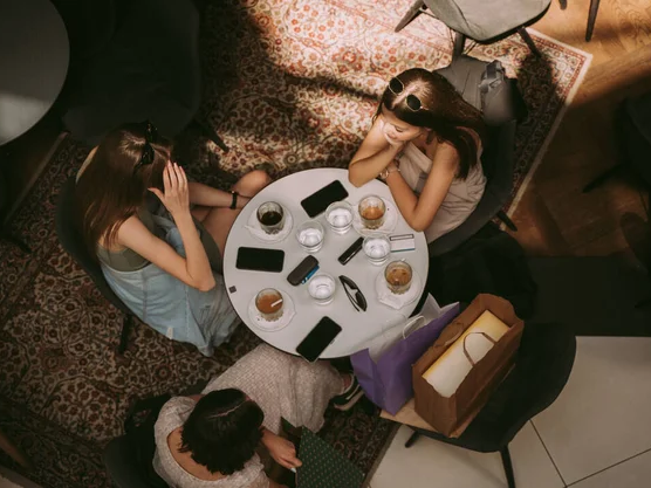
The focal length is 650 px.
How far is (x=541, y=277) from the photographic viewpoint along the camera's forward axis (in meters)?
3.39

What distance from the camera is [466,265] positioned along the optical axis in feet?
9.69

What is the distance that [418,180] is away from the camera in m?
2.78

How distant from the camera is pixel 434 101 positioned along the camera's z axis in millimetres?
2500

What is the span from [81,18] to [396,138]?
1.89 m

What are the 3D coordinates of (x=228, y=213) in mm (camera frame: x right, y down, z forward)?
(-447, -141, 3017)

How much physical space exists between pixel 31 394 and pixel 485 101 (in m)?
2.57

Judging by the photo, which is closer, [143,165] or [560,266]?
[143,165]

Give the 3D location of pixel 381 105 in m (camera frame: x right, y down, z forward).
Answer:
(0.22, -0.55, 2.61)

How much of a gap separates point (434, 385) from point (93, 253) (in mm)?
1423

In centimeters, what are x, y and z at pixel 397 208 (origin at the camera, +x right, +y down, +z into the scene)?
(30, -15, 274)

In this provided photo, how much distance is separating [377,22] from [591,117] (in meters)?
1.35

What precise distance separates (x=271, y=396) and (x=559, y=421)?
1449 millimetres

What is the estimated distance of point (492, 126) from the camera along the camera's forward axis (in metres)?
2.79

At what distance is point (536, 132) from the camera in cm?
365

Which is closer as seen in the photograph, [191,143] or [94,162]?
[94,162]

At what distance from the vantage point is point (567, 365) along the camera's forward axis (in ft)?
7.42

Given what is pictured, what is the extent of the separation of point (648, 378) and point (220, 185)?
7.84 feet

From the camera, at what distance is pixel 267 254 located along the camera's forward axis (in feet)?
8.76

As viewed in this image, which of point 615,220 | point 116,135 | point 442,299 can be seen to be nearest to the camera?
point 116,135

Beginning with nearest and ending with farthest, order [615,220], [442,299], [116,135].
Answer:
[116,135], [442,299], [615,220]

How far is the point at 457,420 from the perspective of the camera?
2.37 meters

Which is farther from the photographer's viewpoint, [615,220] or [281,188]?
[615,220]
